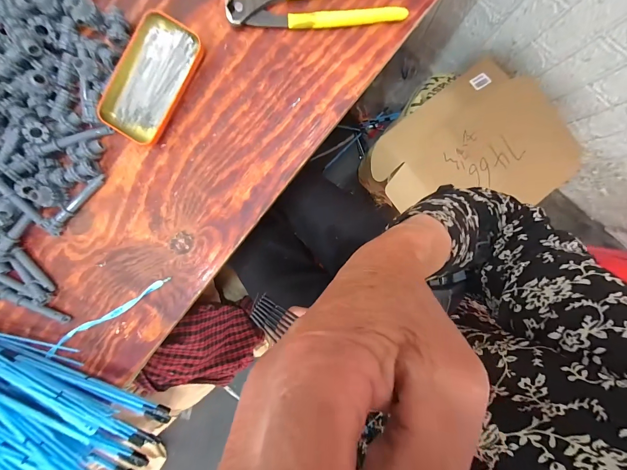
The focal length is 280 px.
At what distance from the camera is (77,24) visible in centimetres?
33.9

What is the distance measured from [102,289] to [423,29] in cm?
105.1

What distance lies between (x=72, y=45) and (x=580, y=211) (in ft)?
5.059

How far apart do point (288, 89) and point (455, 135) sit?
1.525ft

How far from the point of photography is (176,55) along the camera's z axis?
338 millimetres

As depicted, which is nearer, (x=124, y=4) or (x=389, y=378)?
(x=389, y=378)

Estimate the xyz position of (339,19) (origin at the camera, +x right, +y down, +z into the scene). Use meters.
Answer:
(0.030, -0.252, 0.326)

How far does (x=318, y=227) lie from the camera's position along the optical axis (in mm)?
669

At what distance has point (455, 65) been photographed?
862mm

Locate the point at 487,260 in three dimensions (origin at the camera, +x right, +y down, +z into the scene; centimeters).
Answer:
(15.1, 2.2, 24.2)

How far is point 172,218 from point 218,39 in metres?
0.228

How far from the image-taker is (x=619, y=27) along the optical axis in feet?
1.701

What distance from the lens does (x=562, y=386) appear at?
0.168 meters

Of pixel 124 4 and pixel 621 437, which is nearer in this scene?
pixel 621 437

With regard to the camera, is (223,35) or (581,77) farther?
(581,77)

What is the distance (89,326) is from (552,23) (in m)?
1.012

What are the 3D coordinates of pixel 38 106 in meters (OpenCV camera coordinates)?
(-0.343, -0.161, 0.349)

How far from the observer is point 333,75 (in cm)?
33.6

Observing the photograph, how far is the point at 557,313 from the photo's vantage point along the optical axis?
0.629ft

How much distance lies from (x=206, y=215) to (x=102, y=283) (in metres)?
0.174

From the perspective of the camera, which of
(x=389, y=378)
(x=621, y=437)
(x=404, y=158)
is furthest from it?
(x=404, y=158)

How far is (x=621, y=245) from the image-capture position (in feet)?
3.632

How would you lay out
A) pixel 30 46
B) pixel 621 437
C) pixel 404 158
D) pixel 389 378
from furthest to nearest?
1. pixel 404 158
2. pixel 30 46
3. pixel 621 437
4. pixel 389 378
